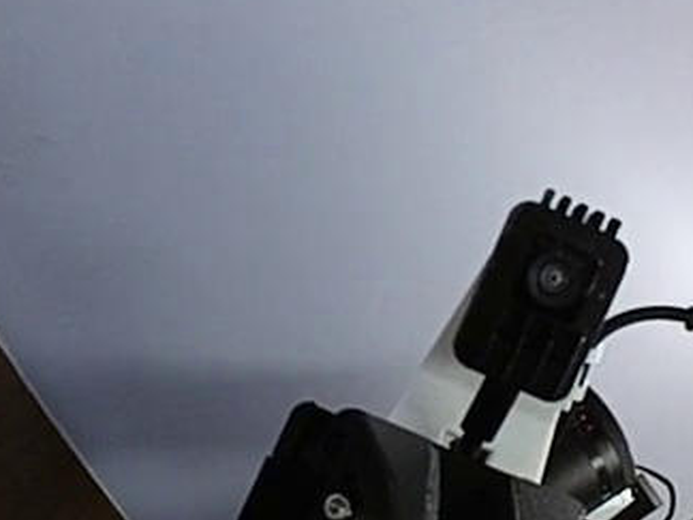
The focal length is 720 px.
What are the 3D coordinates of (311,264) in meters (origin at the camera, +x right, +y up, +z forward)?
(-0.036, -0.004, 0.732)

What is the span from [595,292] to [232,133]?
0.584 meters

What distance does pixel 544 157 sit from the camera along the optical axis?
0.715m

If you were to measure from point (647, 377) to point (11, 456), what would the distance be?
0.640m

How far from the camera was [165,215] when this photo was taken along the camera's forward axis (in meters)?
0.732

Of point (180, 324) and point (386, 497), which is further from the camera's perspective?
point (180, 324)

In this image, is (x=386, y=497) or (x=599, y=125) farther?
(x=599, y=125)

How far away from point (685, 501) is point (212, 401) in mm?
541

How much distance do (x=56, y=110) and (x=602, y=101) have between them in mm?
580

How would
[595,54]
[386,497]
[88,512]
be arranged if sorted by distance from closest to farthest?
[386,497] < [88,512] < [595,54]

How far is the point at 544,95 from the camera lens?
2.329ft

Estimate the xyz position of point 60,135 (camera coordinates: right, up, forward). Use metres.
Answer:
(-0.309, 0.133, 0.730)

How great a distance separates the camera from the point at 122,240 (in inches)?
28.97

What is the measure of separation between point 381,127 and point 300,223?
12.7 centimetres

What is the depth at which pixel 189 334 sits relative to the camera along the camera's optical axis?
74.1cm

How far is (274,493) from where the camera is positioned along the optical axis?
18.8 cm

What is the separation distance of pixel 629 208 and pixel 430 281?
22.4 centimetres

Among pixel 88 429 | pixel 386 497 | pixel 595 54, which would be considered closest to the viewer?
pixel 386 497

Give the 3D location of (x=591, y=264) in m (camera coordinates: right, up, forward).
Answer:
(0.066, -0.001, 0.187)

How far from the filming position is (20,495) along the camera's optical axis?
1.847 ft

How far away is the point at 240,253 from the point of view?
73.3cm

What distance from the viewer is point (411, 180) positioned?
72.2 centimetres
